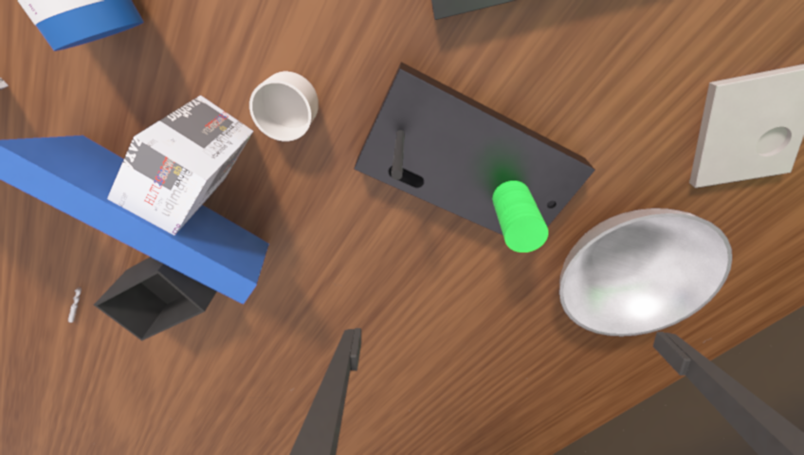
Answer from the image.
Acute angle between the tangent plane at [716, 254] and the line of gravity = 21°
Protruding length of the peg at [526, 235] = 54 millimeters
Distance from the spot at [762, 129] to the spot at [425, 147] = 253 millimeters
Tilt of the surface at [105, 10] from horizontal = 58°
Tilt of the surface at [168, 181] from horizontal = 0°
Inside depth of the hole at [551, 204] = 4 millimeters
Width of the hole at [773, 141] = 24 millimeters
